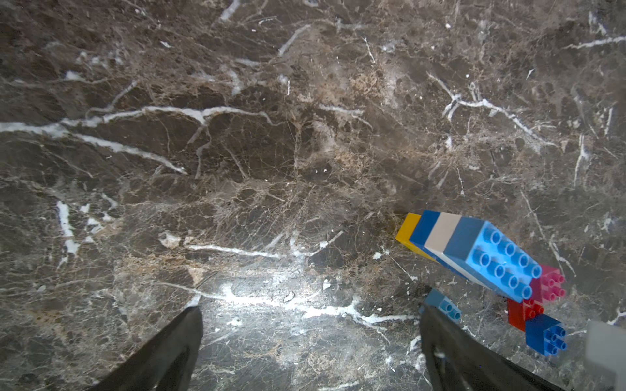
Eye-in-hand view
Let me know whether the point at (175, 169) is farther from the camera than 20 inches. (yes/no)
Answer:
No.
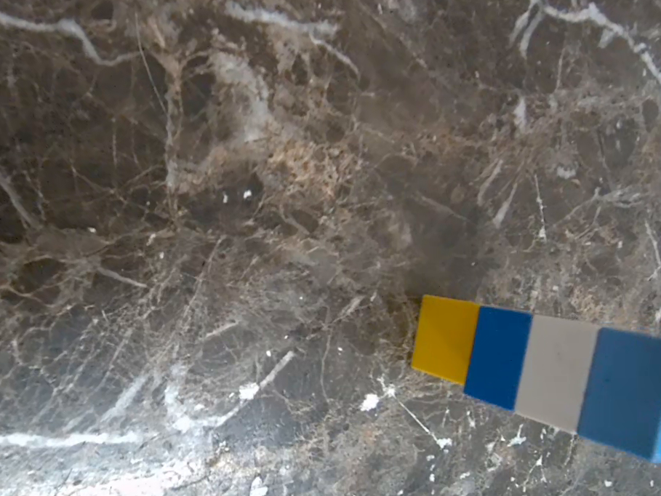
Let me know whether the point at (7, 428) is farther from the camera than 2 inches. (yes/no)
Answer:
Yes.
